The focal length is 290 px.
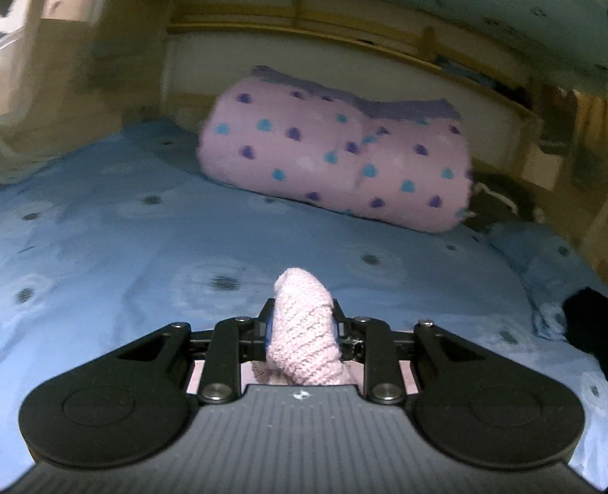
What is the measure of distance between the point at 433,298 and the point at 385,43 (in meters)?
1.12

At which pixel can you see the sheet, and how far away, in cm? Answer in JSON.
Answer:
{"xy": [130, 247], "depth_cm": 50.1}

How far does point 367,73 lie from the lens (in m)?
1.10

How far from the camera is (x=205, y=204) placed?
0.75m

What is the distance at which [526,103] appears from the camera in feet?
3.04

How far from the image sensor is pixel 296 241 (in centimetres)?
67.7

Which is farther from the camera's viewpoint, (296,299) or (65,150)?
(65,150)

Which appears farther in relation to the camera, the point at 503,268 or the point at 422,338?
the point at 503,268

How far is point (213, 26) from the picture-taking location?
96.9 centimetres

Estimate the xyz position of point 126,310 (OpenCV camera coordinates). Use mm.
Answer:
(-270, 99, 371)

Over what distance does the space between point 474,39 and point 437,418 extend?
1541mm

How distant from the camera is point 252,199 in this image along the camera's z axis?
829mm

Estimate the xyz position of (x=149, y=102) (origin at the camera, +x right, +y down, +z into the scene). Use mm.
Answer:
(-771, -713, 1146)

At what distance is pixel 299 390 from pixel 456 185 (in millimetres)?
863

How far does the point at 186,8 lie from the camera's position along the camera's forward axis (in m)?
0.96

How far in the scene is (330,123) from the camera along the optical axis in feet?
2.53

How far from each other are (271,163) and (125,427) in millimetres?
784

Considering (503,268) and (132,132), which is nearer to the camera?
(503,268)
